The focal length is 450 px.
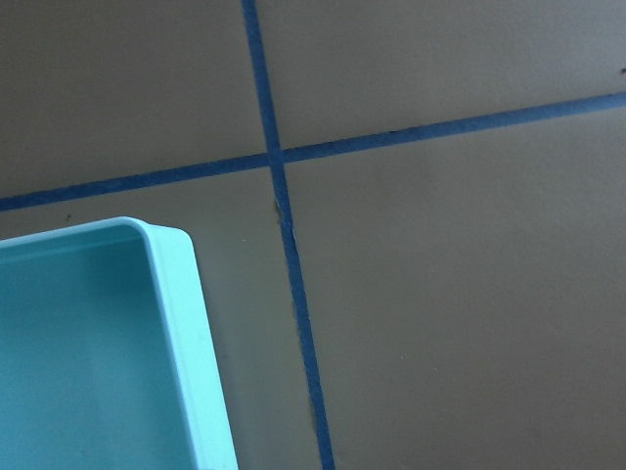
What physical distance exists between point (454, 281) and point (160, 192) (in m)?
0.228

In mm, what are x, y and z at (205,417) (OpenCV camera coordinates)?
(-65, 111, 273)

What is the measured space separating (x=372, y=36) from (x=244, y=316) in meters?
0.227

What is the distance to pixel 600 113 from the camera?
33.0 centimetres

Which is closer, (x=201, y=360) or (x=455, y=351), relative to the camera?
(x=201, y=360)

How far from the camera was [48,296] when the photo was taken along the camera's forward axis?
33.9 centimetres

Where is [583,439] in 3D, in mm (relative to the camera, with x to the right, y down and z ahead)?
(203, 155, 340)

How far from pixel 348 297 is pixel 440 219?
0.089m

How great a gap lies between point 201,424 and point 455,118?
0.873ft

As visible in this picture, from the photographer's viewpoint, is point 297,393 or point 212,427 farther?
point 297,393

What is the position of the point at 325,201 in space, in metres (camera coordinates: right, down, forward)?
(0.008, -0.024, 0.334)

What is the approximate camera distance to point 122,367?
0.340 meters

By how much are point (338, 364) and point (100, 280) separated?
0.189 m

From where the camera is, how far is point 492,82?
0.330 metres

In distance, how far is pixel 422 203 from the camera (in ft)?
1.095

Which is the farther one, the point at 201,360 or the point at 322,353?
the point at 322,353

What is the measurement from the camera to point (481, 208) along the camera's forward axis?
333 millimetres

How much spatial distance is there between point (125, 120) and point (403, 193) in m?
0.212

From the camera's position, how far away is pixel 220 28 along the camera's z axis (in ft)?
1.083

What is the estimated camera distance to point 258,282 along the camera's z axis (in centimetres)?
33.8

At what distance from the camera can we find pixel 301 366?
0.340 metres
